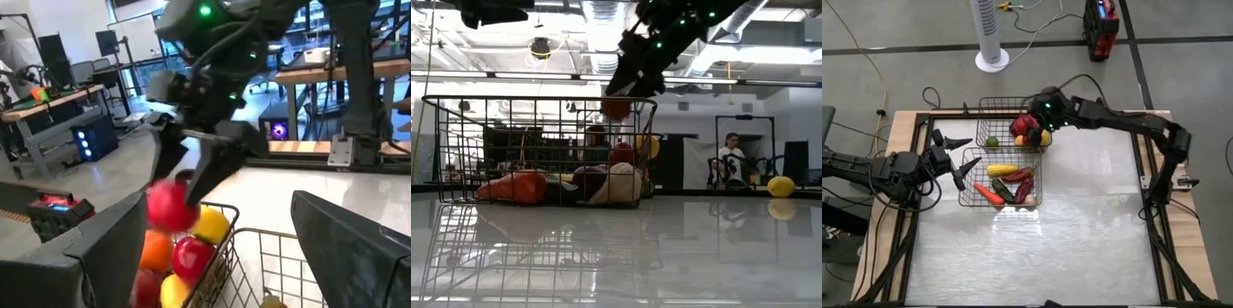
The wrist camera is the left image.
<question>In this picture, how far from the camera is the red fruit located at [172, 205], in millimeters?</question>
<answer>Around 297 millimeters.</answer>
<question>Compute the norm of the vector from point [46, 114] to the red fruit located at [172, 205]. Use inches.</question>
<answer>Roughly 140.6 inches in a straight line.</answer>
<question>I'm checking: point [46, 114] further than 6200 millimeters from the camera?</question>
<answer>No.</answer>
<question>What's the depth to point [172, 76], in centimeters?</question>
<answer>Depth: 29.3 centimeters.</answer>
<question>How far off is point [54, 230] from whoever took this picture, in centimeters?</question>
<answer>Estimated at 185.0 centimeters.</answer>
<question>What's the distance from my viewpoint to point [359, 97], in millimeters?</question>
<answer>The camera is 596 millimeters from point [359, 97].</answer>
